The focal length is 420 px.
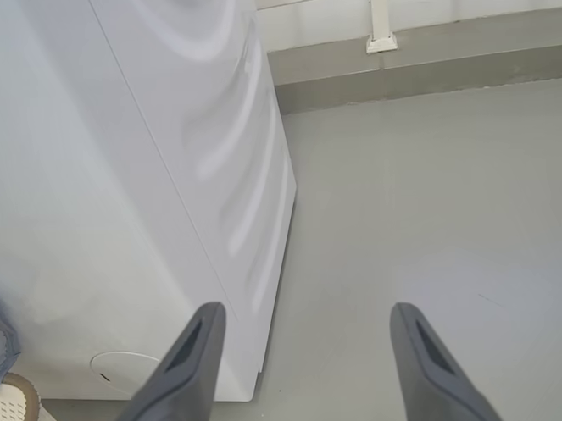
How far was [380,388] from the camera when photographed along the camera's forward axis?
41.9 centimetres

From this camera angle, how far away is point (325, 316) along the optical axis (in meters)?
0.513

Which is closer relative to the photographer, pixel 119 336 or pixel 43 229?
pixel 43 229

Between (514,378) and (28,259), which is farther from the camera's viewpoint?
(514,378)

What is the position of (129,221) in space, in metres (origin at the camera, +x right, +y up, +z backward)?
(-0.098, -0.008, -0.272)

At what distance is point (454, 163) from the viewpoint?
2.295ft

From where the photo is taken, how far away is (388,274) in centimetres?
54.2

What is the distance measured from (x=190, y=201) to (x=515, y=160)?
1.877 ft

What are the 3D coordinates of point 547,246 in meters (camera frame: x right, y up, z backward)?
(0.345, -0.046, -0.513)

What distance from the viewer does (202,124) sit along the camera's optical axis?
365 mm

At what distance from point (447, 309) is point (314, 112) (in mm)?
607

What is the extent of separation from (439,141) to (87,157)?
2.168 ft

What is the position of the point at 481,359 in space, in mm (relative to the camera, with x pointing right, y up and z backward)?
(214, -158, -415)

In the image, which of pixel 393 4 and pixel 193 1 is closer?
pixel 193 1

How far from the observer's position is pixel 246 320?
425mm

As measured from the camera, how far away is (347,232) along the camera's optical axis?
0.625 m

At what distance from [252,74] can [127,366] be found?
0.358 metres

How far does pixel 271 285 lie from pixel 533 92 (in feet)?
2.234

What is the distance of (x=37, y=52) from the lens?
210 mm

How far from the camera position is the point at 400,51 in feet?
3.025

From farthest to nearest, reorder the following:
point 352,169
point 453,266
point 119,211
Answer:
point 352,169
point 453,266
point 119,211

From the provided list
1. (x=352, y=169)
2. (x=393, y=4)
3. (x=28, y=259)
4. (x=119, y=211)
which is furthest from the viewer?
(x=393, y=4)

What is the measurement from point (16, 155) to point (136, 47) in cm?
10.1
